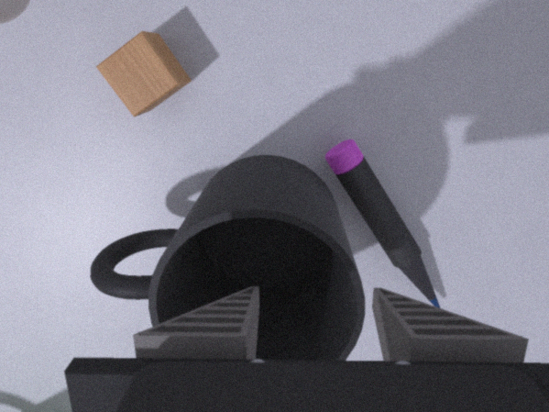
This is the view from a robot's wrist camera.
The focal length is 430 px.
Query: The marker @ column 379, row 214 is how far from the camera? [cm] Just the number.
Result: 22.2
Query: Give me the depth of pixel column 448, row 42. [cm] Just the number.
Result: 20.9
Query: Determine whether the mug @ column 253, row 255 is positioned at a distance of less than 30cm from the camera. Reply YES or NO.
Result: YES
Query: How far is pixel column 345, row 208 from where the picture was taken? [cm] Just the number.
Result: 24.0
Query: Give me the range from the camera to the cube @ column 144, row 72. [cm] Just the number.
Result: 19.2
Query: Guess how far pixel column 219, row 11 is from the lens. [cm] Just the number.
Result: 20.8
